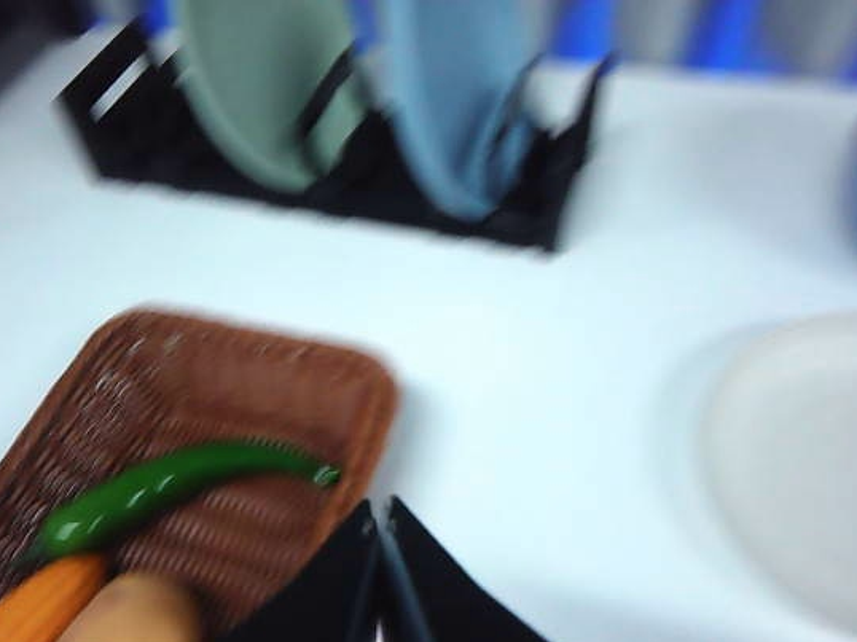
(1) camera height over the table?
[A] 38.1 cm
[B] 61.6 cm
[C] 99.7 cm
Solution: A
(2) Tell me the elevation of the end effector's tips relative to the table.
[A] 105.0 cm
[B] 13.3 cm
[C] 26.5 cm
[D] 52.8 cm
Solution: C
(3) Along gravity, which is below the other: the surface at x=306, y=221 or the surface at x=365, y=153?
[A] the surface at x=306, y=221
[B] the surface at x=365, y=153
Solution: A
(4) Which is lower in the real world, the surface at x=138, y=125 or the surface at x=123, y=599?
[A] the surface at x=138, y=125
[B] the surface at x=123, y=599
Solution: A
